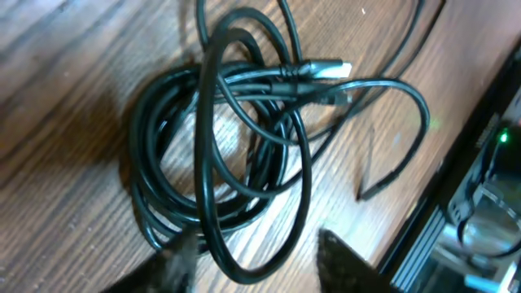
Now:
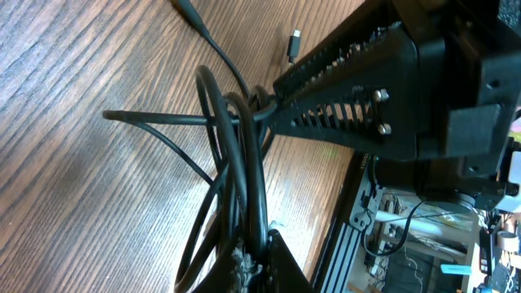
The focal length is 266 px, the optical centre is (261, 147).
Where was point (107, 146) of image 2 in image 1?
out of view
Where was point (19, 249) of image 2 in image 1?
[72, 121]
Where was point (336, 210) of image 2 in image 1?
[428, 189]
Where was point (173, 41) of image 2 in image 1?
out of view
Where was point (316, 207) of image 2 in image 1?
[411, 179]
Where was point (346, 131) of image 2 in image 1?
moved
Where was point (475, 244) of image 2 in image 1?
[514, 265]
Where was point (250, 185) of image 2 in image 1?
moved
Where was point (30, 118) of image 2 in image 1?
out of view
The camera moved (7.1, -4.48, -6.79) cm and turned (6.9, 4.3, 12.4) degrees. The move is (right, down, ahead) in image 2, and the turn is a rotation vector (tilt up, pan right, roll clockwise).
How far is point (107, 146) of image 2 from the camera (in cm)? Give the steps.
Match in image 1: out of view, so can't triangulate
Depth by eye ≈ 18.9 cm
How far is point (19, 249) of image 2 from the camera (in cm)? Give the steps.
Match in image 1: (72, 121)
Lens distortion: small
With the camera's turn undone = (72, 121) rotated by (-6.9, -4.3, -12.4) degrees = (42, 198)
Shift in y = 198 − 249 = -51 px
Pixels from centre = 198 − 147 = 51 px
Depth = (focal length × move down − pixels from centre × move ahead) ÷ shift = (266 × (-4.48) − 51 × (-6.79)) ÷ (-51) = (-1191.68 − (-346.29)) ÷ (-51) = -845.39 ÷ (-51) = 16.6 cm
